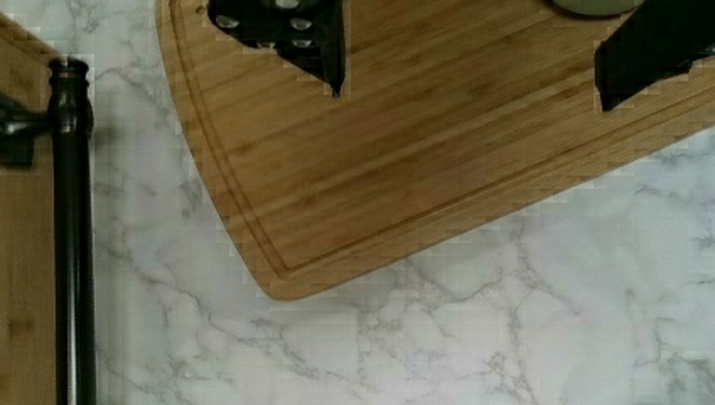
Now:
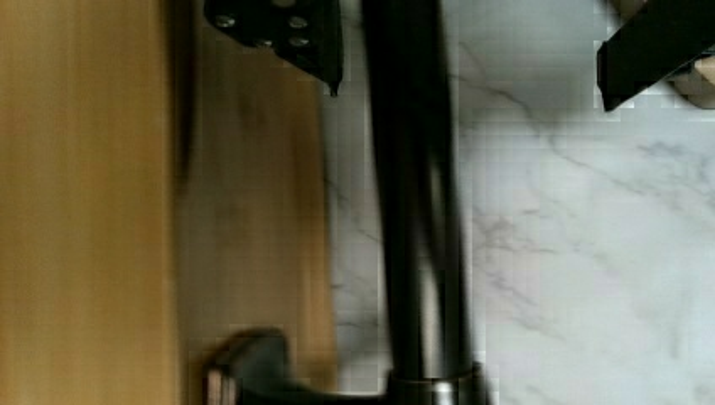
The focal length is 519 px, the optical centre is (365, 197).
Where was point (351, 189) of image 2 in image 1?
[105, 347]
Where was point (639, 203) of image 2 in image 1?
[250, 352]
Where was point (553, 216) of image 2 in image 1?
[209, 361]
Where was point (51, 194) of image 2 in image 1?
out of view
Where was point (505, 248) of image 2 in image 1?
[184, 379]
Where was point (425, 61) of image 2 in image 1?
[79, 318]
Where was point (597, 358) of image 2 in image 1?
out of view
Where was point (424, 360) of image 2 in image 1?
out of view
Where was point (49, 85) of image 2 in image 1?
out of view
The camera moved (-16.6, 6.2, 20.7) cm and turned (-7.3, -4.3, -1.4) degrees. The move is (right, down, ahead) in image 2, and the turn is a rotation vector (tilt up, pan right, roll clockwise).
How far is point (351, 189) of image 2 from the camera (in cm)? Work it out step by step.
Same point in image 1: (105, 347)
Lens distortion: small
With the camera's turn undone = (105, 347) rotated by (7.3, 4.3, 1.4) degrees = (156, 268)
Disparity in x = 156 − 351 = -195 px
Pixels from centre = 156 − 365 = -209 px
Depth = (focal length × move right − pixels from centre × move ahead) ÷ disparity = (519 × (-16.6) − (-209) × 20.7) ÷ (-195) = (-8615.4 − (-4326.3)) ÷ (-195) = -4289.1 ÷ (-195) = 22.0 cm
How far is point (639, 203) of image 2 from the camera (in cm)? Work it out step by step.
Same point in image 1: (250, 352)
Lens distortion: small
With the camera's turn undone = (250, 352) rotated by (7.3, 4.3, 1.4) degrees = (290, 278)
Disparity in x = 290 − 639 = -349 px
Pixels from centre = 290 − 365 = -75 px
Depth = (focal length × move right − pixels from centre × move ahead) ÷ disparity = (519 × (-16.6) − (-75) × 20.7) ÷ (-349) = (-8615.4 − (-1552.5)) ÷ (-349) = -7062.9 ÷ (-349) = 20.2 cm
